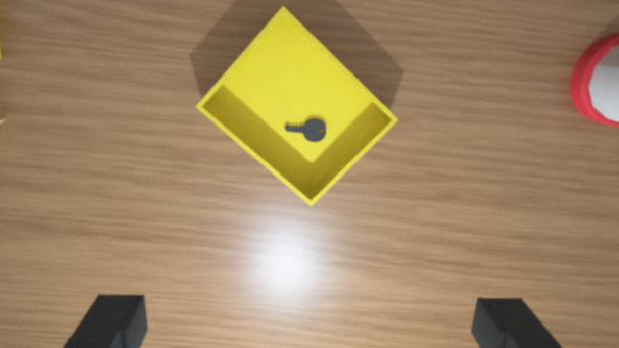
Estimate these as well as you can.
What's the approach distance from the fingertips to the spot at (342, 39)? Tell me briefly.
The spot at (342, 39): 31.2 centimeters.

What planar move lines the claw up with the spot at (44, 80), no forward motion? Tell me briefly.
Adjust 24.1 centimeters left and 3.0 centimeters up.

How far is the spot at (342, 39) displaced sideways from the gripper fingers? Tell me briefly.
Estimate: 4.7 centimeters right.

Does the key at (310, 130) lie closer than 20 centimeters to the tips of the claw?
no

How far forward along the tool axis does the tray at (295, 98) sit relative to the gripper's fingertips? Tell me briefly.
30.7 centimeters more.

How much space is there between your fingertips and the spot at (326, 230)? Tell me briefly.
The spot at (326, 230) is 33.6 centimeters away.

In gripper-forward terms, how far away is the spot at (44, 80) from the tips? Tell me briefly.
About 30.9 centimeters.

